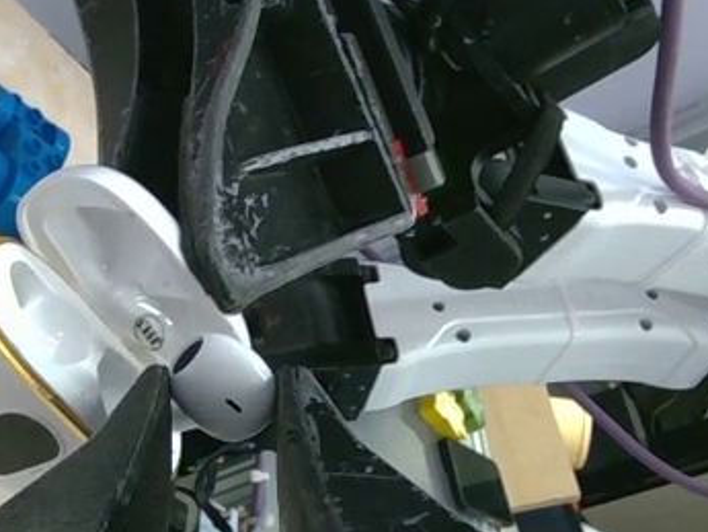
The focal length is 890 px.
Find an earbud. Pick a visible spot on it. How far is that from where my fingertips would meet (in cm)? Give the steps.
Where the fingertips would meet: pixel (226, 391), depth ≈ 14.9 cm
Earbud: pixel (220, 383), depth ≈ 15.0 cm
Forward = object depth - fingertip depth = 15.0 - 14.9 = 0.1 cm
Right of the fingertips ≈ -0.1 cm
Down from the fingertips ≈ -0.1 cm
Distance = √(forward² + right² + down²) = √(0.1² + (-0.1)² + (-0.1)²) = 0.2 cm
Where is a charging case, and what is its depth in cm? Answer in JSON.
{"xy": [27, 331], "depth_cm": 13.8}
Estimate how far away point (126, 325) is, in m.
0.156
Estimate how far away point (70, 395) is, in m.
0.140
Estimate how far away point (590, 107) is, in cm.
72.4
